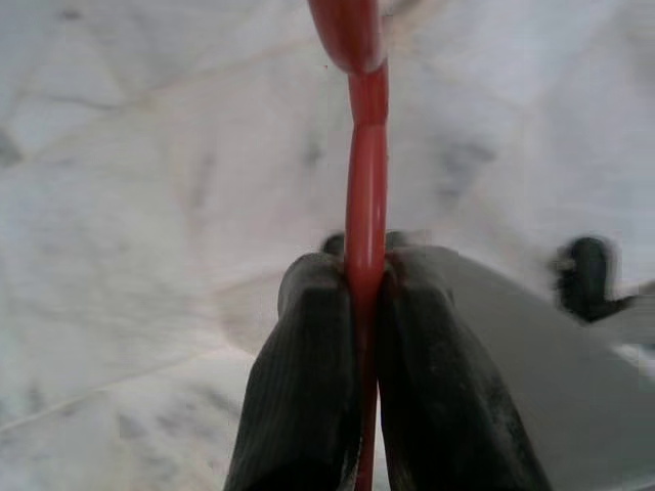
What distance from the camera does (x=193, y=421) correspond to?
2.118 feet

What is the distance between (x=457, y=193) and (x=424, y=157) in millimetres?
74

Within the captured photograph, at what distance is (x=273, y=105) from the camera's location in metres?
0.61

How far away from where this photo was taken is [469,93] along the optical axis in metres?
0.60

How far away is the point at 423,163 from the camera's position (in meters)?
0.61

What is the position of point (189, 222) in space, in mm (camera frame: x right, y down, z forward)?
(-213, -37, 630)

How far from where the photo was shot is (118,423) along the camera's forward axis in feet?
2.14

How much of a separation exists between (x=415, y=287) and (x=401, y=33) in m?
0.62

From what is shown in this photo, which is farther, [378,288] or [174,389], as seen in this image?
[174,389]

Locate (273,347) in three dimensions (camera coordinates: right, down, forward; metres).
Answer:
(-0.009, 0.016, 0.065)

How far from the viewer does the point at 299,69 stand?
60.6 cm

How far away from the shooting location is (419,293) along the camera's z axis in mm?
71

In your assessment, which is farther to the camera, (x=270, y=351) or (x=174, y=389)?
(x=174, y=389)

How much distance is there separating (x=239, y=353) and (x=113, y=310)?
21.1 cm

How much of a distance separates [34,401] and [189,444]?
0.874 feet

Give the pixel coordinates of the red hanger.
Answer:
[365,183]

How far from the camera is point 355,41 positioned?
0.225 ft

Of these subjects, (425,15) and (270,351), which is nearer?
(270,351)
